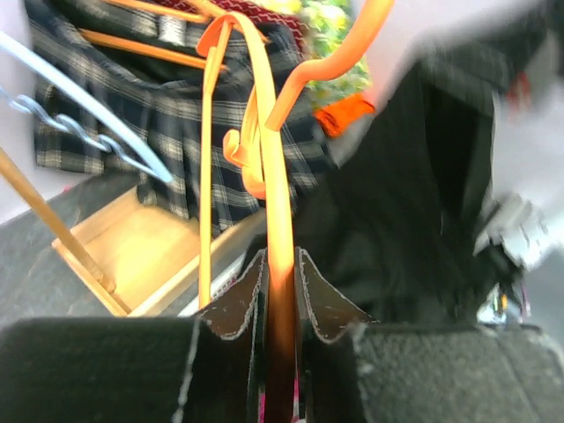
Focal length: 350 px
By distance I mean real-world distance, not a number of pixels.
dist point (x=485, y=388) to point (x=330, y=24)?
roughly 56.4 cm

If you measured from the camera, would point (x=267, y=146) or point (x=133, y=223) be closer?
point (x=267, y=146)

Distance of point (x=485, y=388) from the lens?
roughly 3.0 cm

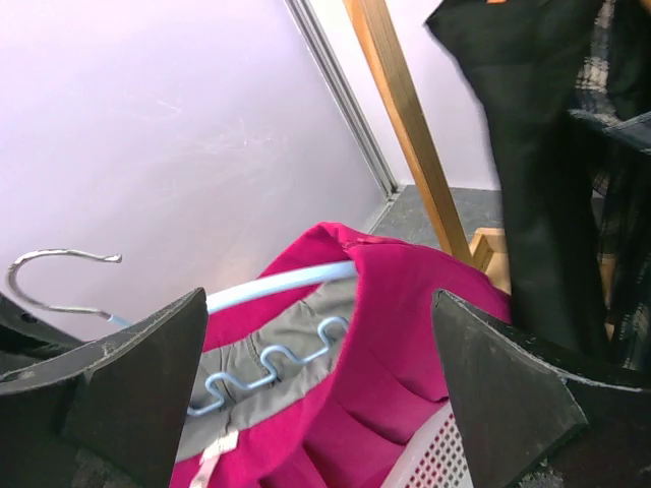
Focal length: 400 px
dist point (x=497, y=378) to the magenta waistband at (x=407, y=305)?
roughly 14.8 cm

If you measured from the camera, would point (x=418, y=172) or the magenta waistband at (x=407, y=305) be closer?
the magenta waistband at (x=407, y=305)

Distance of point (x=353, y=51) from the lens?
roughly 78.9 cm

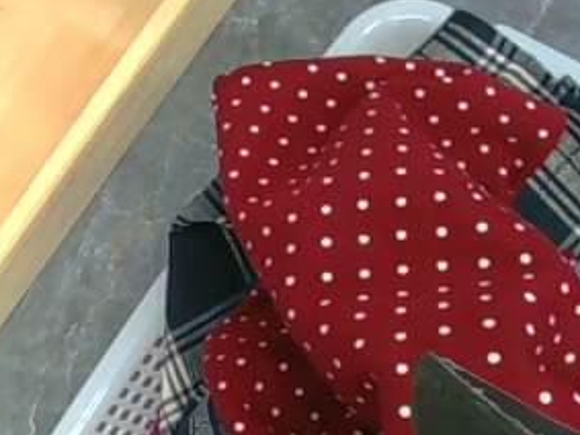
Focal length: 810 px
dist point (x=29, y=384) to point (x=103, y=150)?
roughly 15.7 cm

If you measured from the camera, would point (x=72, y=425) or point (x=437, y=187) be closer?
point (x=437, y=187)

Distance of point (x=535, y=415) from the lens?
roughly 11.3 cm

